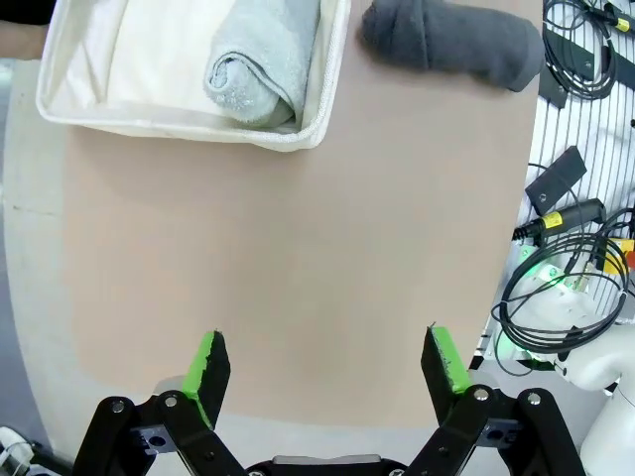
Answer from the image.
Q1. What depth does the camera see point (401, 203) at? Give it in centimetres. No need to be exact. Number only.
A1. 41

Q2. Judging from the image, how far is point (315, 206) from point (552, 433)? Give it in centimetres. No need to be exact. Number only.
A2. 36

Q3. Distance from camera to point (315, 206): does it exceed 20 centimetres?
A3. yes

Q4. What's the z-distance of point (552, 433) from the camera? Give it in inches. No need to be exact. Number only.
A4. 3

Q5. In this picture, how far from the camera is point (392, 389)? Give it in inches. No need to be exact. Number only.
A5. 19

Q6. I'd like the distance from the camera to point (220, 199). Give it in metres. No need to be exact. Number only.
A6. 0.40

